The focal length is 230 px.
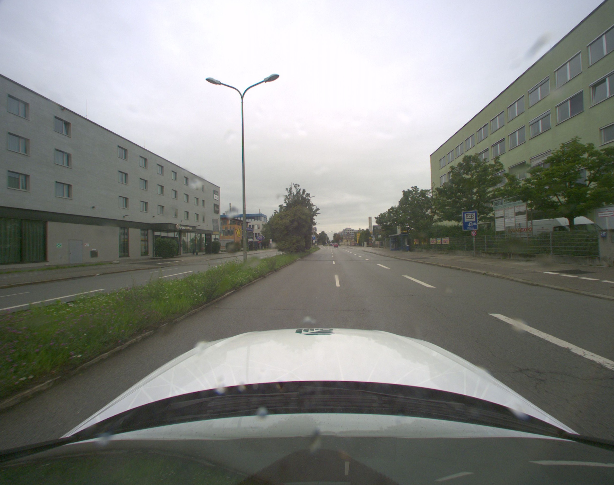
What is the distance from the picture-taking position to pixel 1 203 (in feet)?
59.8

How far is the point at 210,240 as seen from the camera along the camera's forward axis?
3992 centimetres

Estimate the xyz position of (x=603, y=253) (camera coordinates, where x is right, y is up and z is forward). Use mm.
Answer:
(13278, -540, 10428)

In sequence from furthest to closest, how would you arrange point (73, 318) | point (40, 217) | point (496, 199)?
1. point (40, 217)
2. point (496, 199)
3. point (73, 318)

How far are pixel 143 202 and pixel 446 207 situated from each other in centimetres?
3854

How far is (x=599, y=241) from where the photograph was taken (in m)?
10.6

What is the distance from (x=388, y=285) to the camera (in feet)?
27.6

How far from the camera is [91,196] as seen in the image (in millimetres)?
25233

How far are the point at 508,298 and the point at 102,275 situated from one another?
71.5 feet

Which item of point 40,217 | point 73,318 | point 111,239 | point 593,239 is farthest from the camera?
point 111,239

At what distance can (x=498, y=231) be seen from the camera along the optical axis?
61.6ft

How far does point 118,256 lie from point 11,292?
21.0 meters

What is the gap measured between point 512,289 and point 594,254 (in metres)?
8.25

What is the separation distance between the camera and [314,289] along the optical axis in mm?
7832

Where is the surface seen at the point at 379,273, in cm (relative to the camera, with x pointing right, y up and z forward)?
(345, -162, 1169)

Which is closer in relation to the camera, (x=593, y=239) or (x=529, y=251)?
(x=593, y=239)

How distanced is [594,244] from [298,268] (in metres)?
14.9

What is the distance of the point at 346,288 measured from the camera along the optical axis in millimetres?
7707

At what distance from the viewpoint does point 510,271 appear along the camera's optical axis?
35.9ft

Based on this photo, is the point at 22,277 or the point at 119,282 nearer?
the point at 119,282

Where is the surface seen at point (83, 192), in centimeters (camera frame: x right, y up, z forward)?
(-2422, 506, 2439)

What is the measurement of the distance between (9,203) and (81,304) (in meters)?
24.7

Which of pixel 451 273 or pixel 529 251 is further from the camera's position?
pixel 529 251
